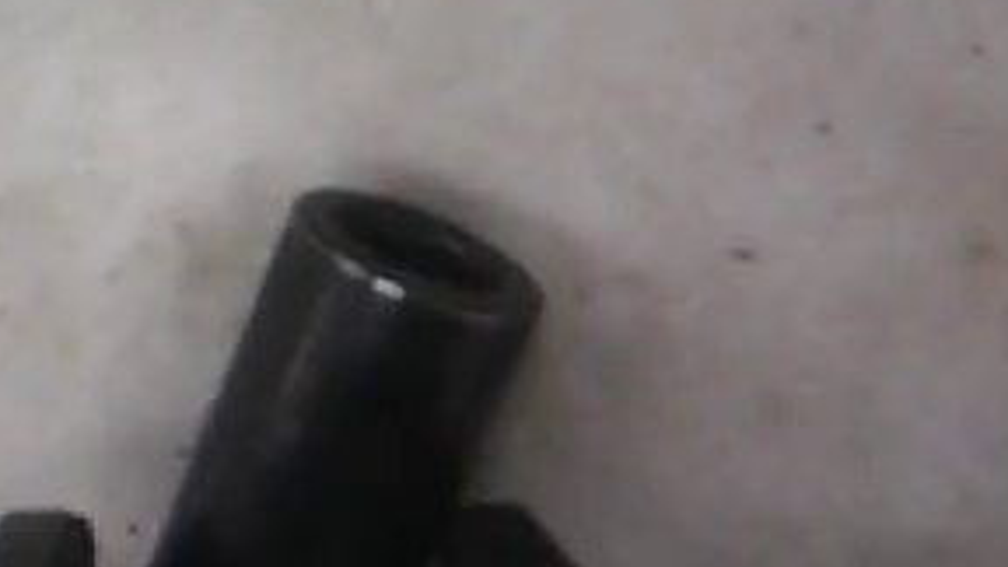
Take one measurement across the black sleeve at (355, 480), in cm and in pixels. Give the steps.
True size ≈ 1.8 cm
Opposite edges: (207, 418), (446, 518)
Apparent size = √((446 - 207)² + (518 - 418)²) = 259 px
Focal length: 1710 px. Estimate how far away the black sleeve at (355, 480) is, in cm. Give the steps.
Depth = focal length · true size / apparent size = 1710 · 1.8 / 259 = 11.9 cm
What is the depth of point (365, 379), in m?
0.107
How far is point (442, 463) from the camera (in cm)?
10.8
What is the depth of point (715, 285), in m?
0.116
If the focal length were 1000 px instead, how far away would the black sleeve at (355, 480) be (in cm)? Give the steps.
Depth = focal length · true size / apparent size = 1000 · 1.8 / 259 = 6.9 cm
